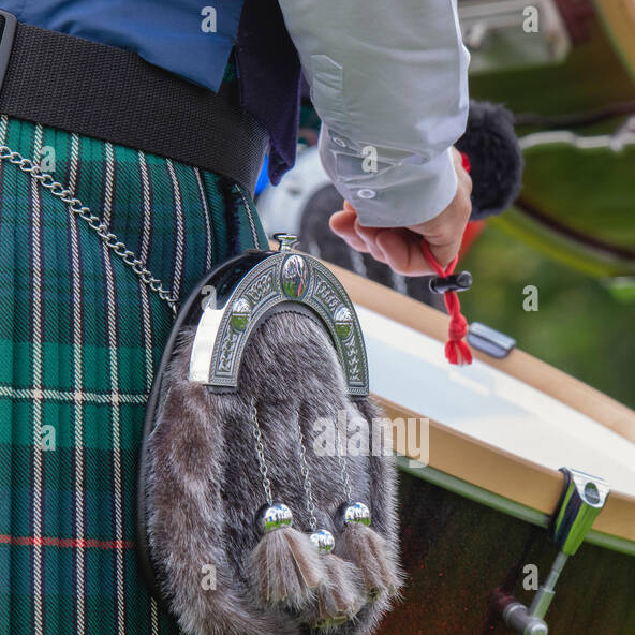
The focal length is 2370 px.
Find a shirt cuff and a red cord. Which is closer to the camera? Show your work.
Shirt cuff: at (399, 191), depth ≈ 137.7 cm
Red cord: at (455, 313), depth ≈ 164.0 cm
Comparison: 137.7 < 164.0
Answer: shirt cuff
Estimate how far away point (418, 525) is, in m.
1.58
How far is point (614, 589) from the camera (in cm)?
166.8
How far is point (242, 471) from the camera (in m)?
1.32
